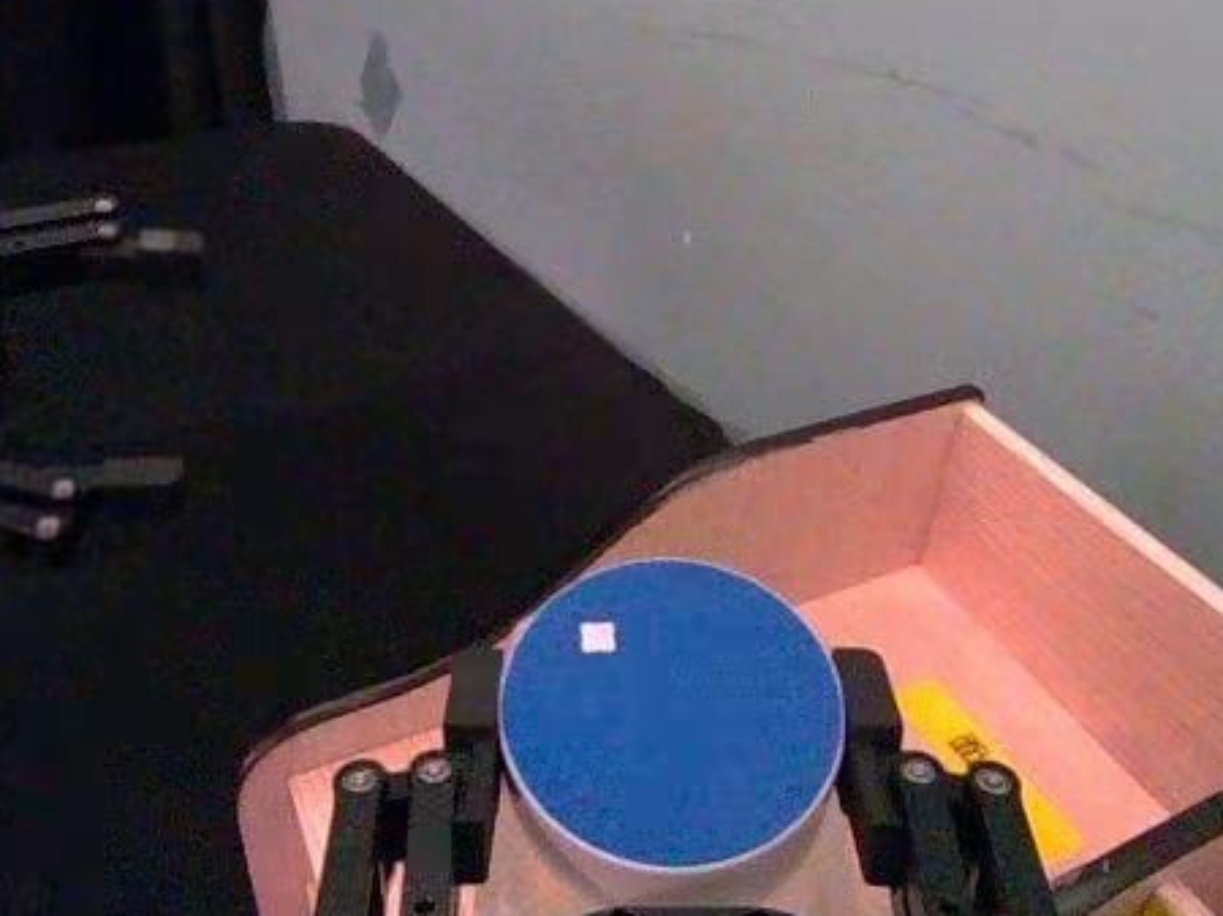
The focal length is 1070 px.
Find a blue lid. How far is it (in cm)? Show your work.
Position in the image: (669, 702)
Opposite edges: (501, 714), (841, 714)
Size in the image = 841 − 501 = 340 px
Real size ≈ 4.5 cm
Depth = focal length × real size / size in the image = 1070 × 4.5 / 340 = 14.2 cm
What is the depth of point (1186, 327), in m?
0.292
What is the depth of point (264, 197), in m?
0.689
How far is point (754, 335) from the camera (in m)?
0.460
